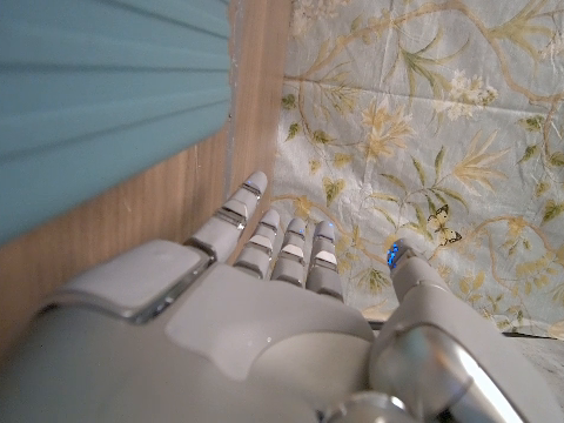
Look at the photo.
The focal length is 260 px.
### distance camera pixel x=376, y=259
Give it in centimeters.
Somewhere near 53.1 cm.

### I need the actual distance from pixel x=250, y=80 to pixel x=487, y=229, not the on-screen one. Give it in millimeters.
Approximately 520 mm.

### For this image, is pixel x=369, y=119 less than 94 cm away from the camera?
Yes.

